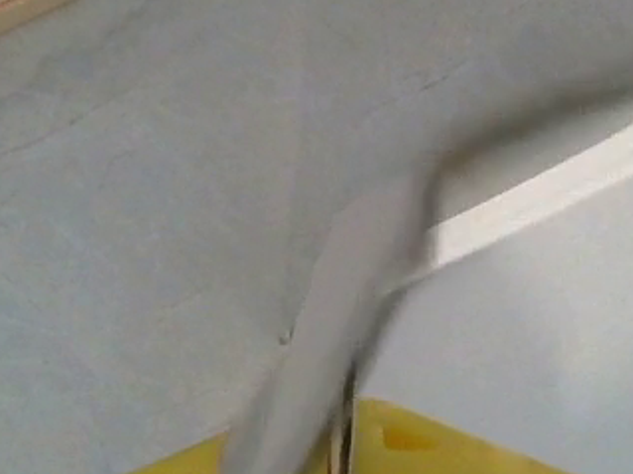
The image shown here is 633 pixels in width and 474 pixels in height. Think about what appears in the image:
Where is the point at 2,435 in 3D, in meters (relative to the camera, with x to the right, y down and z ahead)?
(-0.078, 0.049, 0.202)

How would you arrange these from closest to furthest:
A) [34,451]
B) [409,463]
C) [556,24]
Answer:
[409,463] → [34,451] → [556,24]

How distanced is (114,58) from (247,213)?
55 millimetres

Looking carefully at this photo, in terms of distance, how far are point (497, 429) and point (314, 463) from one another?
153 millimetres

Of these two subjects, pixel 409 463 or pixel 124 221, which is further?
pixel 124 221

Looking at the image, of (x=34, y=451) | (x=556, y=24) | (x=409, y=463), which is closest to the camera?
(x=409, y=463)

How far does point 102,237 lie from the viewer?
20.7cm

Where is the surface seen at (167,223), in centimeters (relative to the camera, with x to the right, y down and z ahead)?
(-3.9, -0.4, 20.9)

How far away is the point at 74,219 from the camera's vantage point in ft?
0.68

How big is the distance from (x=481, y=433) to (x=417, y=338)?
3.1 centimetres

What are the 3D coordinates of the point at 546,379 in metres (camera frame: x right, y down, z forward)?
(0.064, 0.039, 0.220)

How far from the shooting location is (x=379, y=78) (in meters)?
0.22

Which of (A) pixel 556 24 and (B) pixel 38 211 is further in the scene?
(A) pixel 556 24

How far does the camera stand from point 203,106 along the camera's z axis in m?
0.21

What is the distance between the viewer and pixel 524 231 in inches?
8.73

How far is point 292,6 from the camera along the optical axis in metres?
0.22

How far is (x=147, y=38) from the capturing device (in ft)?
0.69

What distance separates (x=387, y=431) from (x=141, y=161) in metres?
0.14

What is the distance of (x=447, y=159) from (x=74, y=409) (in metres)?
0.12

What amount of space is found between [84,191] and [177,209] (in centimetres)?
2.5

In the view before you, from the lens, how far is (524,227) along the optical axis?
0.22 meters

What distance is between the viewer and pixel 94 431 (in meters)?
0.20
